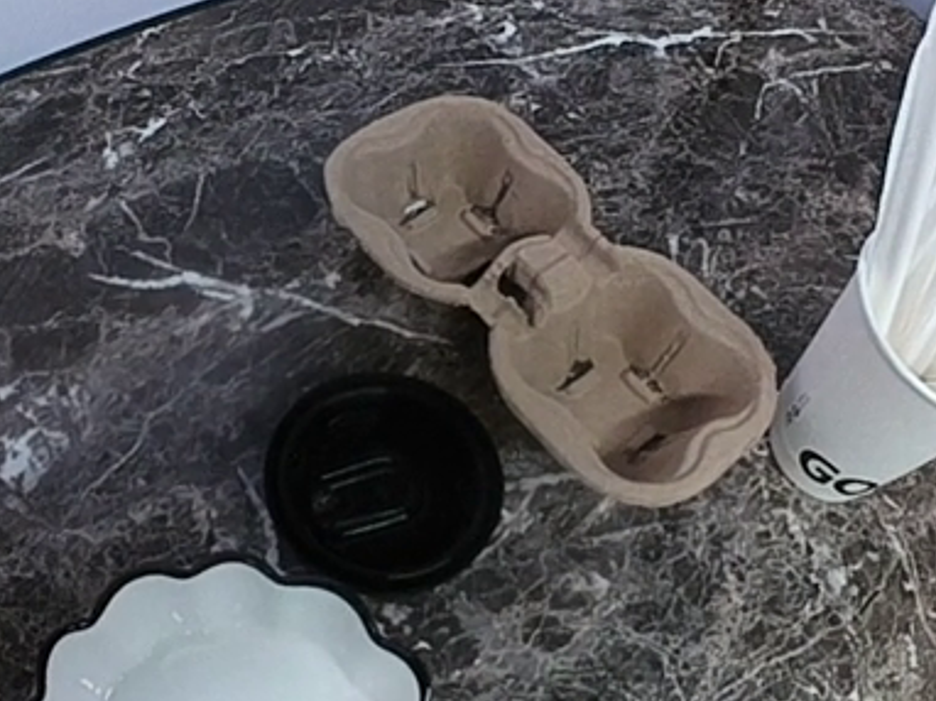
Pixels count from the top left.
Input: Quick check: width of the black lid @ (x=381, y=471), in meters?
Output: 0.088 m
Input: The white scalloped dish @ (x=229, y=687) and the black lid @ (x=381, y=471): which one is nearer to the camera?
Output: the white scalloped dish
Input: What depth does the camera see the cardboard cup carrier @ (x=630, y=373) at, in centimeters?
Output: 36.6 cm
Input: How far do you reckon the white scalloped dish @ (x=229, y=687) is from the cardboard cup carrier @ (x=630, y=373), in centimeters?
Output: 21.3 cm
